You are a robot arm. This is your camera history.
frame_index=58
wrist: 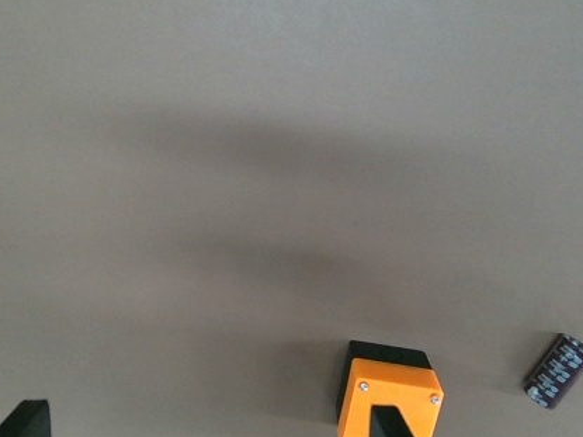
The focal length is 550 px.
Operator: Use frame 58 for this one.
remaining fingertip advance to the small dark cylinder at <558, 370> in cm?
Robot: approximately 28.7 centimeters
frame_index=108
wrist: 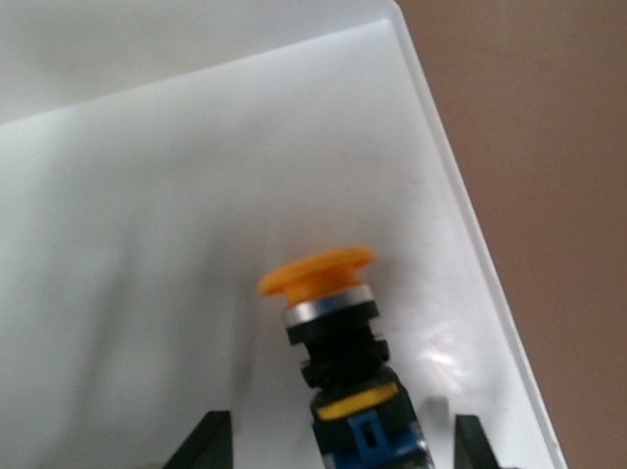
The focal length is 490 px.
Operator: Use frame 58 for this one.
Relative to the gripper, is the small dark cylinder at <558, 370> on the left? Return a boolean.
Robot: false
